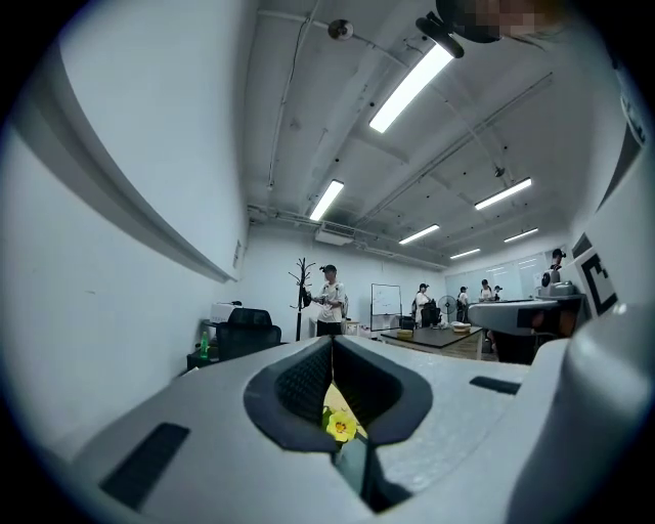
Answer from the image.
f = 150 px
Please tell me the depth of the point at 404,158 as seen from the camera. Answer in a sentence. The z-distance from the camera to the point at 404,158 is 233cm.
what depth is the point at 210,242 at
Answer in a sentence. The point at 210,242 appears at a camera distance of 156cm.
Give the depth of the point at 221,165 relative to the camera. Answer in a sentence. From the viewpoint of this photo, the point at 221,165 is 138cm away.
Next: the point at 367,257 or the point at 326,182, which is closer to the camera? Answer in a sentence. When the point at 367,257 and the point at 326,182 are compared by distance to the camera, the closer is the point at 326,182.
